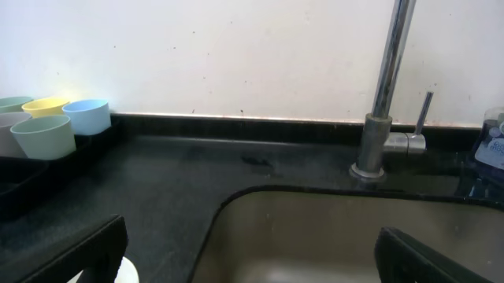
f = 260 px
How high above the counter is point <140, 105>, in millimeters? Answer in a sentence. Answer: It's 66mm up.
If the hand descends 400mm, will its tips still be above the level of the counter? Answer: nope
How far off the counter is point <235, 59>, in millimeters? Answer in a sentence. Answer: It's 157mm up.
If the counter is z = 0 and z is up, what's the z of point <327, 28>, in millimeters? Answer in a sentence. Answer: It's 209mm up.
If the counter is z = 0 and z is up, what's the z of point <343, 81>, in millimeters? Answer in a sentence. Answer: Its height is 122mm.
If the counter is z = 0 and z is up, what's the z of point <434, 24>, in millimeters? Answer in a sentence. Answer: It's 213mm up.
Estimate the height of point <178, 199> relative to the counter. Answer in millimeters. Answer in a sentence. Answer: Its height is 0mm.
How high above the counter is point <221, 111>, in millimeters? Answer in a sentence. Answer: Its height is 59mm.
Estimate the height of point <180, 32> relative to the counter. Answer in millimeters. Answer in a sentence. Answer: It's 204mm up.
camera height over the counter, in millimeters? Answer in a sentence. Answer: It's 243mm up.
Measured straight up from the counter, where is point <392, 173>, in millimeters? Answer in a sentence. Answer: Its height is 0mm.
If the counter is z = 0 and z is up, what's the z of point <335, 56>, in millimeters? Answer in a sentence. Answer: It's 165mm up.
